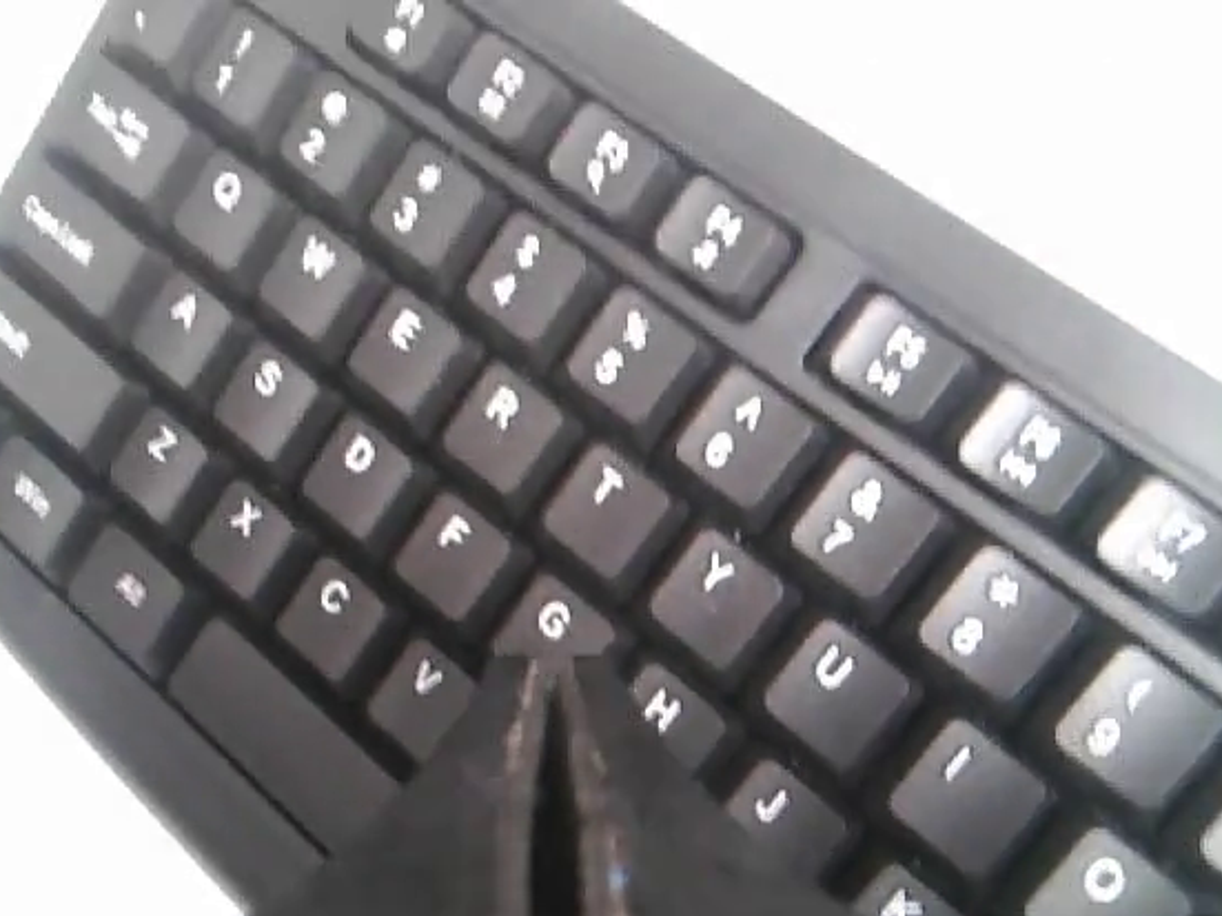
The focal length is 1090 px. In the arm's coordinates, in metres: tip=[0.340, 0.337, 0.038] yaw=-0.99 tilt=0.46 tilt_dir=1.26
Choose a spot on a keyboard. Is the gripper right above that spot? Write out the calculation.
Keyboard: at (373, 344)
Going straight down, the gripper lands at: (613, 731)
Offset right in the picture: about -0.039 m
Offset up in the picture: about 0.054 m
Picture right, in the arm's axes = (cos(yaw), sin(yaw)) = (cos(-0.99), sin(-0.99)) = (0.549, -0.836)
Picture up, in the arm's axes = (-sin(yaw), cos(yaw)) = (0.836, 0.549)
Move = offset right * picture right + offset up * picture up = -0.039 * (0.549, -0.836) + 0.054 * (0.836, 0.549) = (0.024, 0.062) m
Goal = tip + move = (0.340, 0.337) + (0.024, 0.062) = (0.364, 0.399) m
Distance to move = sqrt(0.024^2 + 0.062^2) = 0.066 m
Lined up (within 0.02 m)? 0.066 >= 0.02, so no
